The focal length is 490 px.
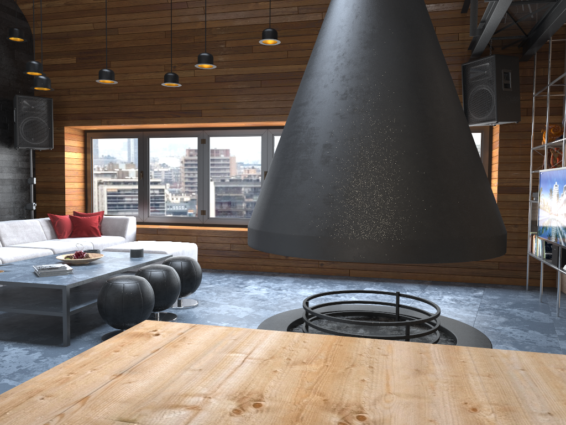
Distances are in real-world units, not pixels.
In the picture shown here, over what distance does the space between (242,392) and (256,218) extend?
1253 millimetres

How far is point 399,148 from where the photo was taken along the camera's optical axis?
188cm

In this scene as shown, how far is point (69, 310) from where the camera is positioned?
342 cm

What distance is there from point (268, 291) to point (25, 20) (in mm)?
5298

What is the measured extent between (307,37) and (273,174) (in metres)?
4.49

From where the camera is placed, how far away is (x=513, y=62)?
518 cm

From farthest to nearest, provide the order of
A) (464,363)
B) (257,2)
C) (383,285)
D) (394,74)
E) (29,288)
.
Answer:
(257,2), (383,285), (29,288), (394,74), (464,363)

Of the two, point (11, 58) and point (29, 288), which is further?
point (11, 58)

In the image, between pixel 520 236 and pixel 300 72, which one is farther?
pixel 300 72

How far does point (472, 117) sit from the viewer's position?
17.5 ft

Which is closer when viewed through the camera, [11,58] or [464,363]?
[464,363]

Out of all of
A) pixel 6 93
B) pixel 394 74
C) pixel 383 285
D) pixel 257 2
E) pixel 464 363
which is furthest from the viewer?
pixel 6 93

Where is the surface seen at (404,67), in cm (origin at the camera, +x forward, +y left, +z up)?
(199, -49, 59)

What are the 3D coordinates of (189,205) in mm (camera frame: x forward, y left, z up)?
(7168, 1362, 86)

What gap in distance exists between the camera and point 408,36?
6.70 ft

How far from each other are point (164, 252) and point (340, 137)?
359cm

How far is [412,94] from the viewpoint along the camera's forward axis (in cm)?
196

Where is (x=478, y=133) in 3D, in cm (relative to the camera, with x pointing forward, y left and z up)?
(617, -247, 99)

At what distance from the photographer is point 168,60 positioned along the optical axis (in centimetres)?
663

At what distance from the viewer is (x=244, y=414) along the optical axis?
2.86 feet

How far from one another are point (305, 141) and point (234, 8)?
16.1 feet

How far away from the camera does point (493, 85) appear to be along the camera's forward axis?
5.08 metres

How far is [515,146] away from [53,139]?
19.4 feet
